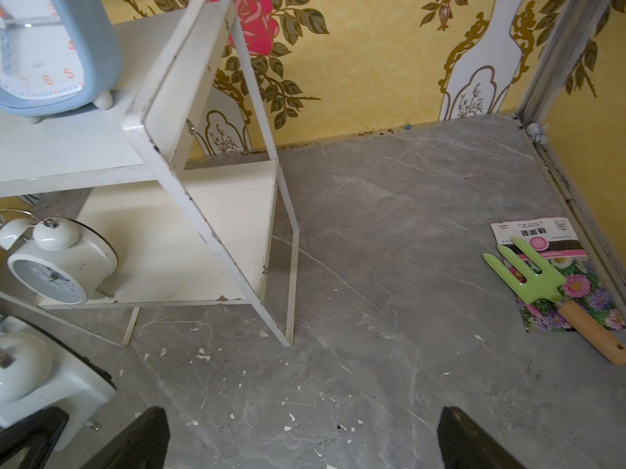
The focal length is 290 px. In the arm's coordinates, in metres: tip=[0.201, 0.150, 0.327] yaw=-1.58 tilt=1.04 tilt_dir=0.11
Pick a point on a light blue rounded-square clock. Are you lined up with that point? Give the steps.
Light blue rounded-square clock: pixel (35, 54)
Going straight down, the gripper lands at: (348, 445)
Gap right in the image ~ -0.159 m
Gap up in the image ~ 0.188 m
Image right, in the arm's axes = (cos(yaw), sin(yaw)) = (cos(-1.58), sin(-1.58)) = (-0.009, -1.000)
Image up, in the arm's axes = (-sin(yaw), cos(yaw)) = (1.000, -0.009)
Move = gap right * image right + gap up * image up = -0.159 * (-0.009, -1.000) + 0.188 * (1.000, -0.009) = (0.189, 0.157) m
Target = tip + move = (0.201, 0.150) + (0.189, 0.157) = (0.390, 0.307) m
Length of the move = sqrt(0.189**2 + 0.157**2) = 0.246 m
Lined up (within 0.02 m)? 0.246 >= 0.02, so no
